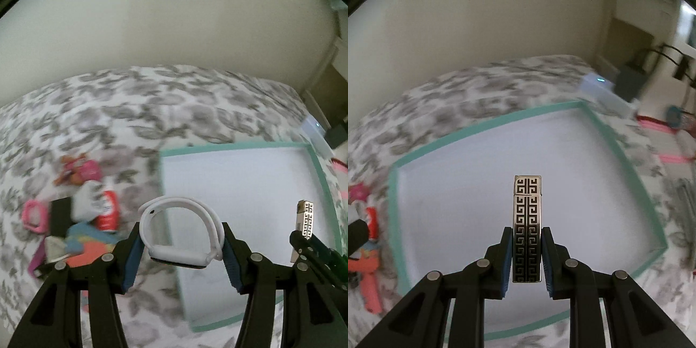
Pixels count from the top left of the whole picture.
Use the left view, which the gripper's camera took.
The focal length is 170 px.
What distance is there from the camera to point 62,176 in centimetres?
20.0

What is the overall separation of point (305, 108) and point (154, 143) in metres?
0.44

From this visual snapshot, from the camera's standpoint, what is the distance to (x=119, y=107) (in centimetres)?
26.3

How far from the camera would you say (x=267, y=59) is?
33.7 centimetres

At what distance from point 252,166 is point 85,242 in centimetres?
24.6

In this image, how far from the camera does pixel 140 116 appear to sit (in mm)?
268

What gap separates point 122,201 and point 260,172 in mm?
207

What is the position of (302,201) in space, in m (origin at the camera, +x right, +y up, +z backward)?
(0.157, -0.031, -0.155)

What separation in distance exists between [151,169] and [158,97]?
15.4cm

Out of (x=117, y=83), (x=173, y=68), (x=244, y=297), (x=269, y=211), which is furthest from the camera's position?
(x=173, y=68)

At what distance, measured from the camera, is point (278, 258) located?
0.18 meters

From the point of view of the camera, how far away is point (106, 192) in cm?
19.6

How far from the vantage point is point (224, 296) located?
0.521 feet

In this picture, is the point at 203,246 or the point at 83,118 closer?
the point at 203,246

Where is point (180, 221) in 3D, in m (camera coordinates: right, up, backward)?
(0.008, -0.059, -0.199)

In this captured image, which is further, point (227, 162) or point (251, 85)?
point (251, 85)

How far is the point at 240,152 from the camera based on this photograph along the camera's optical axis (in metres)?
0.23
